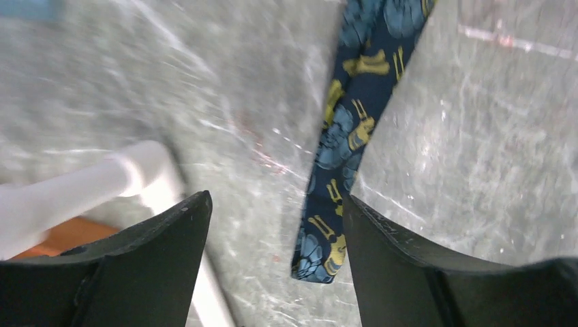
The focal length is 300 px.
In this picture, the white pipe located at (x=137, y=172) is left of the gripper or right?
It's left for the white pipe located at (x=137, y=172).
Tell me the gap between the fingertips and the fabric located at (x=382, y=26).
The fingertips are 5 in from the fabric located at (x=382, y=26).
Moving forward 0.7 in along where it's aimed, does the hand stay short of the white pipe located at (x=137, y=172)?
Yes
